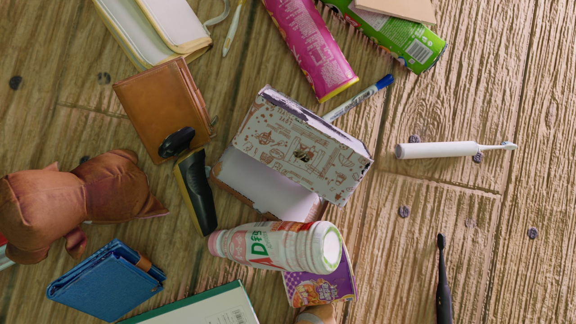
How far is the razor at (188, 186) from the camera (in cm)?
59.9
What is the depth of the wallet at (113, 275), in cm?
55.6
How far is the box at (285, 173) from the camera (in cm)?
59.9
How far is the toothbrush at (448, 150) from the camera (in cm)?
70.4
